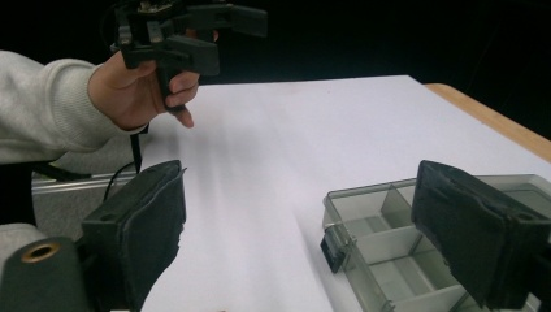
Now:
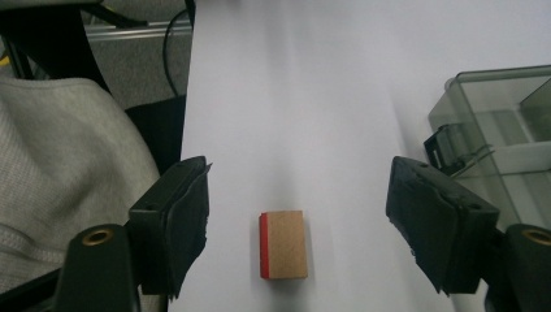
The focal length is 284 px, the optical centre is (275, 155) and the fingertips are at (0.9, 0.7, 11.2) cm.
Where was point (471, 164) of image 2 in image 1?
[348, 254]
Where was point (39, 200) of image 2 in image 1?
out of view
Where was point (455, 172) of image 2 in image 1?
[341, 262]
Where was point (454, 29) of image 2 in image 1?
[332, 166]
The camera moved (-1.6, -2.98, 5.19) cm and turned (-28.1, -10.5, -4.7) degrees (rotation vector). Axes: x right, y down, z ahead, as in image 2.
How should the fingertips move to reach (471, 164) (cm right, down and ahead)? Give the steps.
Match in image 1: (348, 254)
Lens distortion: small
Corrected for the turn = (348, 254) rotated by (28.1, 10.5, 4.7) degrees = (399, 120)
Parallax in x = 399 - 471 = -72 px
Pixels from centre = 399 - 275 = 124 px
Depth = (focal length * move right - pixels from centre * move ahead) / parallax = (284 * (-1.6) - 124 * 5.19) / (-72) = (-454.4 - 643.56) / (-72) = -1097.96 / (-72) = 15.2 cm
Right of the camera = (x - centre x) * depth / focal length = (471 - 275) * 15.2 / 284 = 10.5 cm
Down from the camera = (y - centre y) * depth / focal length = (164 - 155) * 15.2 / 284 = 0.5 cm
From the fingertips = (right, down, depth) - fingertips = (10.5, 0.5, 15.2) - (0.9, 0.7, 11.2) = (9.6, -0.2, 4.0) cm
Between the fingers? no
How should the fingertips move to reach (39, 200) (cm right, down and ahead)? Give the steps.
Match in image 1: out of view, so can't triangulate
Depth ~ 15.4 cm
Right of the camera = (x - centre x) * depth / focal length = (39 - 275) * 15.4 / 284 = -12.8 cm
Down from the camera = (y - centre y) * depth / focal length = (200 - 155) * 15.4 / 284 = 2.4 cm
From the fingertips = (right, down, depth) - fingertips = (-12.8, 2.4, 15.4) - (0.9, 0.7, 11.2) = (-13.7, 1.7, 4.2) cm
Between the fingers? no
